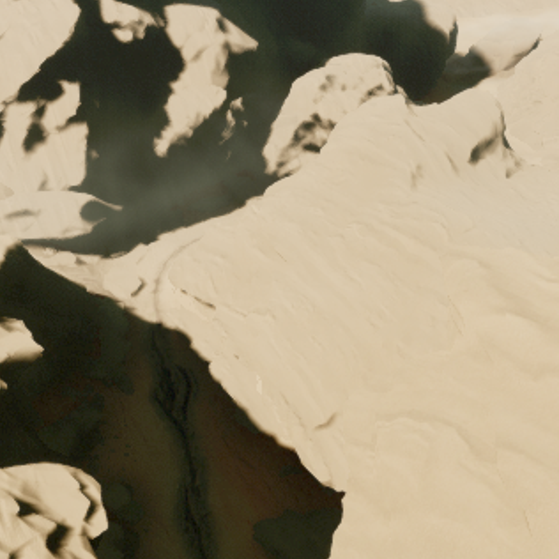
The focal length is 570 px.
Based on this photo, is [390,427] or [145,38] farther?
[145,38]

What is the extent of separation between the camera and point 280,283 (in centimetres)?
3590

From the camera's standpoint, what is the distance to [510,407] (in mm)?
11157

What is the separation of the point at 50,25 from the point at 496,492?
2025 inches

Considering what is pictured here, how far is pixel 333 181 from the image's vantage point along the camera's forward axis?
42.1 m

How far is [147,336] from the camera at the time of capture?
43.0 meters

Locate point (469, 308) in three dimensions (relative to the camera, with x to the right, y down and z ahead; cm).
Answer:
(426, 73, 1313)

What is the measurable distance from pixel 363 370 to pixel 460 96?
26.2m

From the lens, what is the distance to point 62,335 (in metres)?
33.4

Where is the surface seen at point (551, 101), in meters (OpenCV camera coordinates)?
(30.29, -19.60, 68.03)

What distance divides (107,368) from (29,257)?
9012mm

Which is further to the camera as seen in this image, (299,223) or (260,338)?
(299,223)

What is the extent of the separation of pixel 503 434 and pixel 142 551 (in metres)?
26.4

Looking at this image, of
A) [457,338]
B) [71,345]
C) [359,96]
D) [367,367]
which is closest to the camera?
[457,338]

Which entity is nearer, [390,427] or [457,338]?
[390,427]

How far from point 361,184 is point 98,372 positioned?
878 inches

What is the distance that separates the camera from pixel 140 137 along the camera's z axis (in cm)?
5469

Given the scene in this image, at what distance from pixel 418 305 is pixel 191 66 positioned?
36549 mm

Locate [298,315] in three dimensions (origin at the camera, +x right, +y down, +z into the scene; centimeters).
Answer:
(102, 232, 3417)

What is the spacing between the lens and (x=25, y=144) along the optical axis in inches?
1983

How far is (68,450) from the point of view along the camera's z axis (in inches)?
1268

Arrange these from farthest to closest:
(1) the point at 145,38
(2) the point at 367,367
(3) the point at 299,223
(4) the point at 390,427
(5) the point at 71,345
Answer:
(1) the point at 145,38 → (3) the point at 299,223 → (5) the point at 71,345 → (2) the point at 367,367 → (4) the point at 390,427

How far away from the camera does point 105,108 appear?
5183 centimetres
